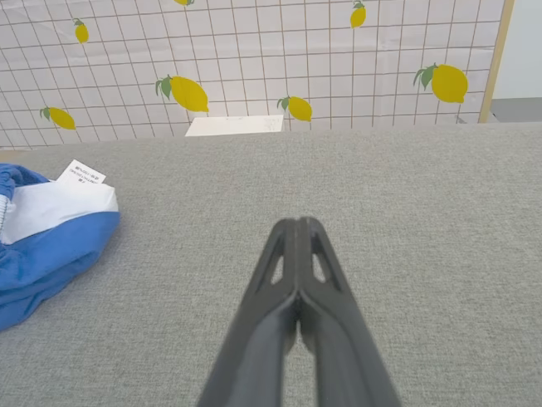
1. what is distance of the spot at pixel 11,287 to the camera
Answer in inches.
10 in.
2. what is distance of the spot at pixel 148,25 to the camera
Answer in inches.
34 in.
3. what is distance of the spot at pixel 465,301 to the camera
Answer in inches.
10 in.
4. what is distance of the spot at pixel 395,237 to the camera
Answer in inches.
11 in.
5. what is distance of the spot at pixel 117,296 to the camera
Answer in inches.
11 in.
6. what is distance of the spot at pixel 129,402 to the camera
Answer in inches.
9 in.
